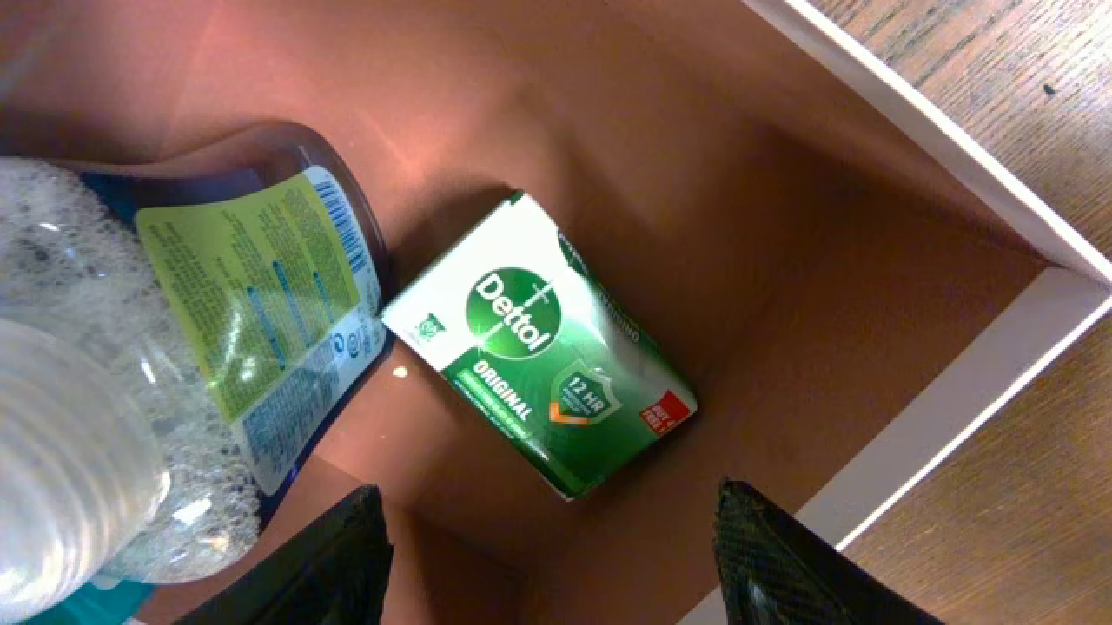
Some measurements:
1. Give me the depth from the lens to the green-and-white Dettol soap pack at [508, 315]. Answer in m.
Depth: 0.163 m.
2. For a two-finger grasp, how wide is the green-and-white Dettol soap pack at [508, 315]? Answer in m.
Roughly 0.052 m.
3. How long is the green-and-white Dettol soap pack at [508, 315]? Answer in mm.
Probably 86 mm.
